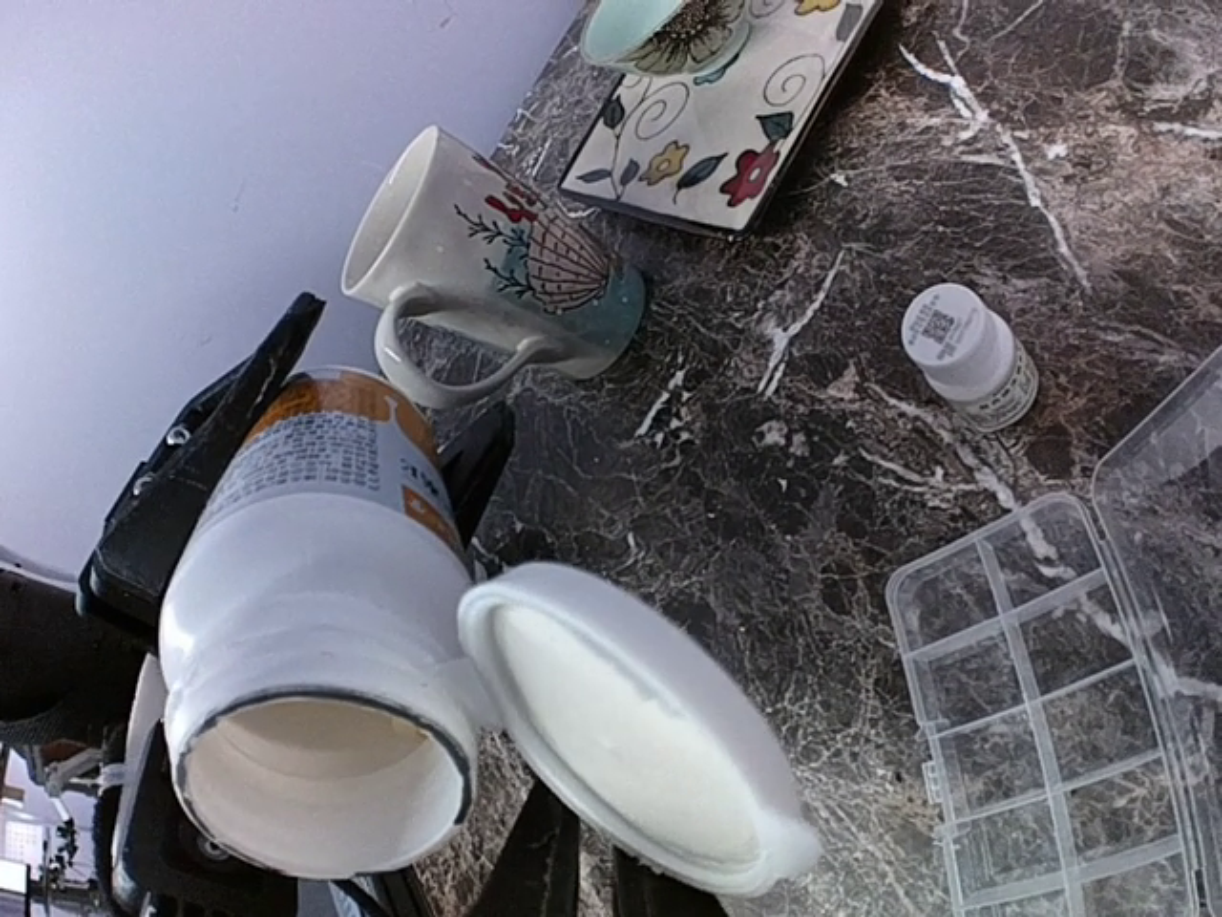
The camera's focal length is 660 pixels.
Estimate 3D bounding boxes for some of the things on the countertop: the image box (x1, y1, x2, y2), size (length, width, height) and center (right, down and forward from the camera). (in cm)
1. small white bottle: [901, 283, 1039, 434], [2.7, 2.6, 5.0], [10.8, -2.6, 17.0] cm

